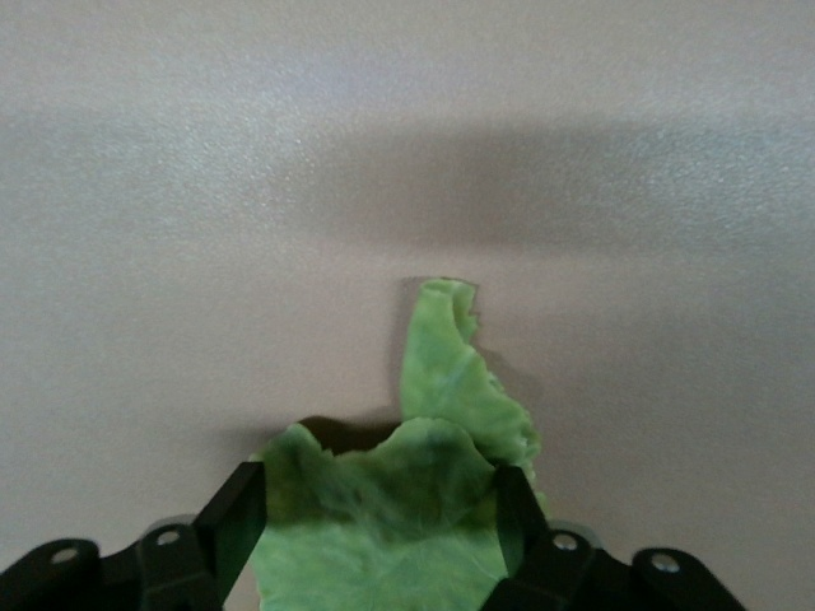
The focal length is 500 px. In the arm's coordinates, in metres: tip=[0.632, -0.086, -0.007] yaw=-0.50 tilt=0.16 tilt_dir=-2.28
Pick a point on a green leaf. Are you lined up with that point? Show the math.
Green leaf: pixel (445, 369)
Spot straight below the gripper: (380, 497)
Offset right in the picture ~ 0.022 m
Offset up in the picture ~ 0.052 m
Picture right, in the arm's axes = (cos(yaw), sin(yaw)) = (cos(-0.50), sin(-0.50)) = (0.878, -0.479)
Picture up, in the arm's axes = (-sin(yaw), cos(yaw)) = (0.479, 0.878)
Move = offset right * picture right + offset up * picture up = 0.022 * (0.878, -0.479) + 0.052 * (0.479, 0.878) = (0.044, 0.035) m
Goal = tip + move = (0.632, -0.086) + (0.044, 0.035) = (0.676, -0.051) m
Distance to move = sqrt(0.044**2 + 0.035**2) = 0.056 m
Lined up (within 0.02 m)? 0.056 >= 0.02, so no
